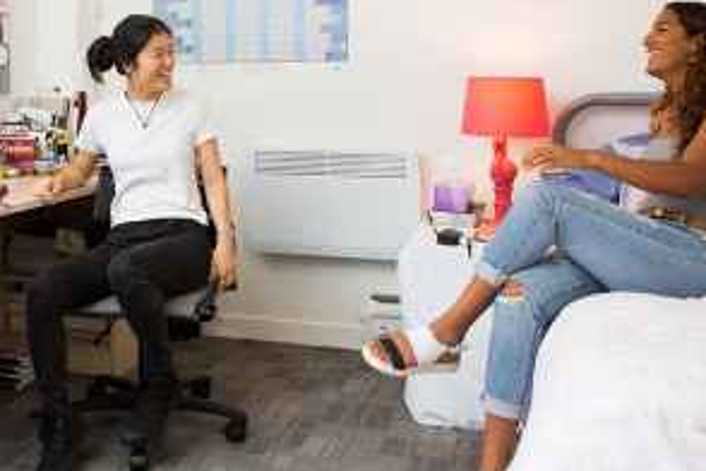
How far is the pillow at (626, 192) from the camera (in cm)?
286.4
